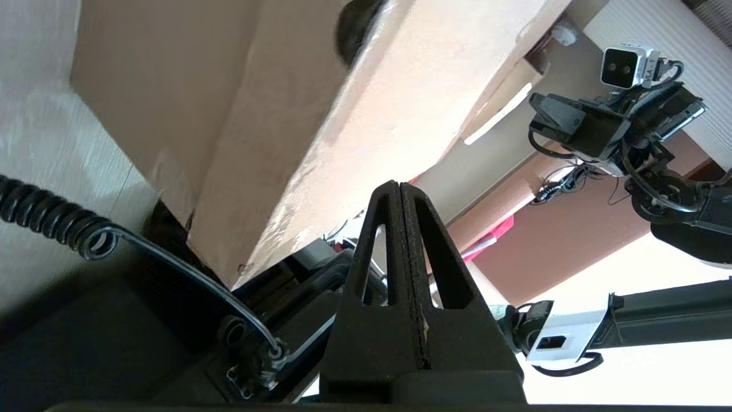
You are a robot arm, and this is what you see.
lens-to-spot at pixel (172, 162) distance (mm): 208
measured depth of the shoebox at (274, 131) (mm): 161
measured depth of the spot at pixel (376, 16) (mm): 122
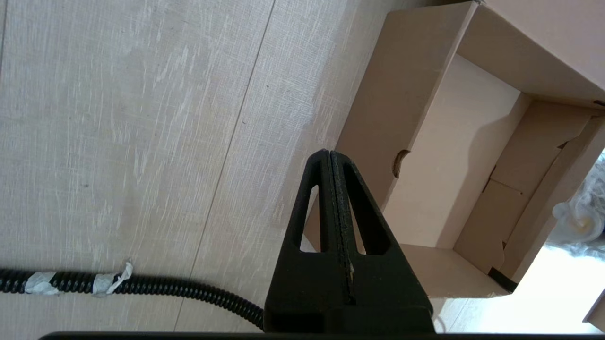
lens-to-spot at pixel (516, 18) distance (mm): 278
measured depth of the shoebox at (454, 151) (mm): 480
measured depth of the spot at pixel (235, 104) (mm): 342
